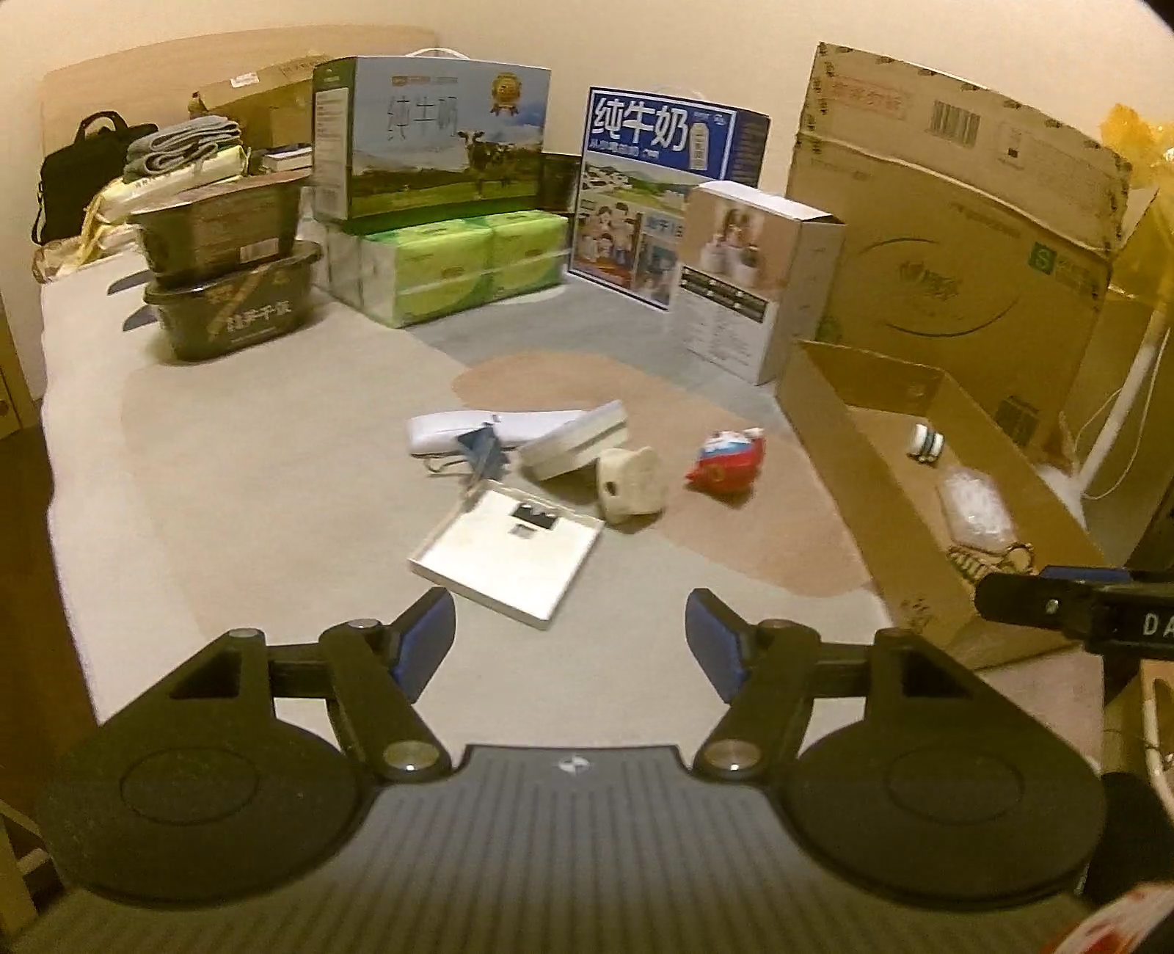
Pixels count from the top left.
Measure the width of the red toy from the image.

47 mm

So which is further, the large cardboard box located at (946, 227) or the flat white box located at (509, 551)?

The large cardboard box

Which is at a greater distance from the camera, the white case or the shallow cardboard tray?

The shallow cardboard tray

